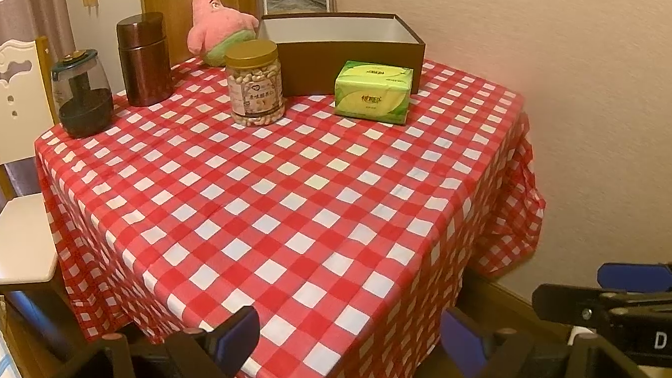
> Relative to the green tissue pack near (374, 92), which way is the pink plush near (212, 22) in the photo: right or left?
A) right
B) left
B) left
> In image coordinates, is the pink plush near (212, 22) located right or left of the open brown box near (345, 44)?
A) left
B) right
A) left
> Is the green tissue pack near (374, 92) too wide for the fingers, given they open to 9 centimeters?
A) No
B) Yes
B) Yes
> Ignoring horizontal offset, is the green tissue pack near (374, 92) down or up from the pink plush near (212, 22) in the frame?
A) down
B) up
A) down
